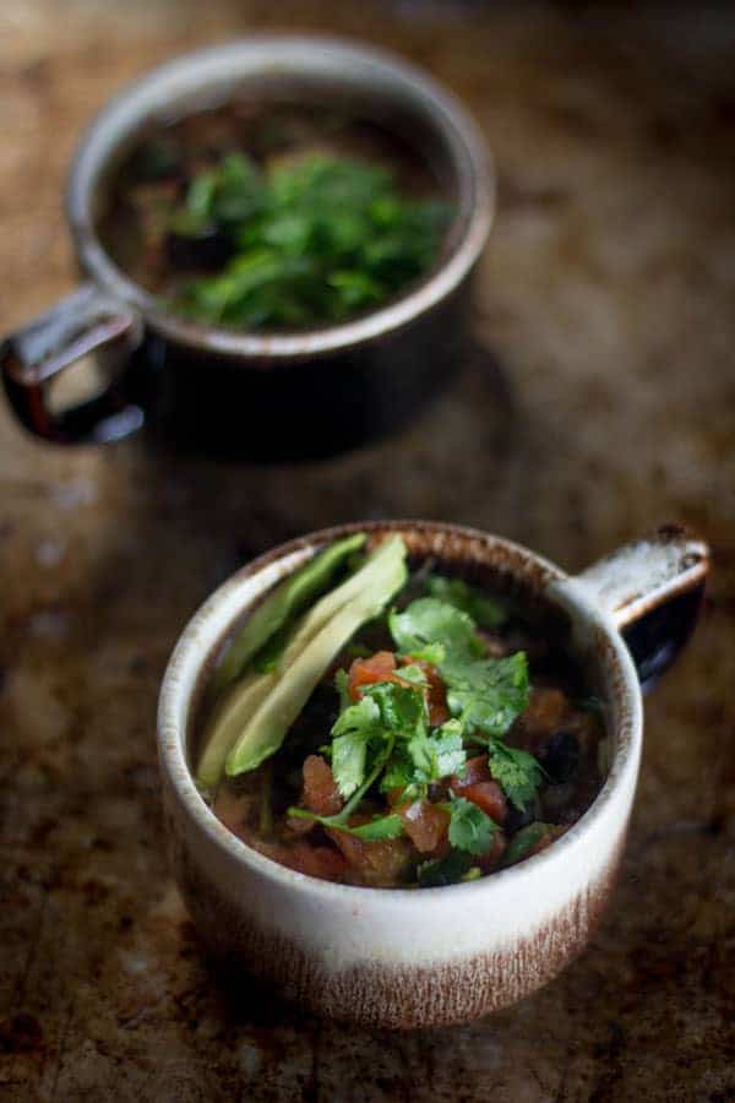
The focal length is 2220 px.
**Question:** How far should the jaws open to grab the mug rim at pixel <308, 884>?
**Answer:** approx. 0.112 m

**Question:** Quick question, how long is the sliced avocado at pixel <319, 651>?
**Answer:** approx. 0.070 m

**Question:** What would you say the width of the ceramic mug at pixel <456, 919> is?
**Answer:** approx. 0.115 m

